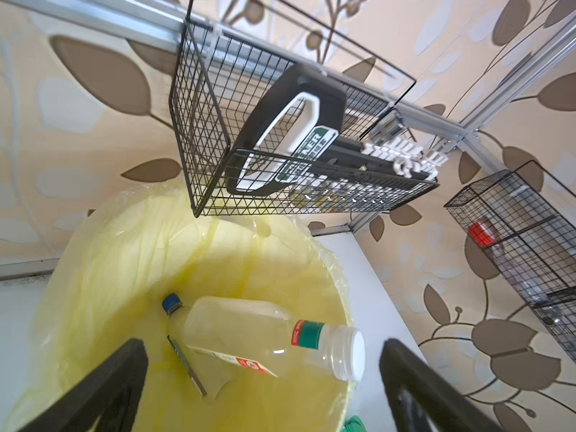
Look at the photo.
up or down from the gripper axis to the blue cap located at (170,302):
down
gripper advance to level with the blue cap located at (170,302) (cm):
26.5
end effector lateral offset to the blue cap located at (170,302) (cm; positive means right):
-16.5
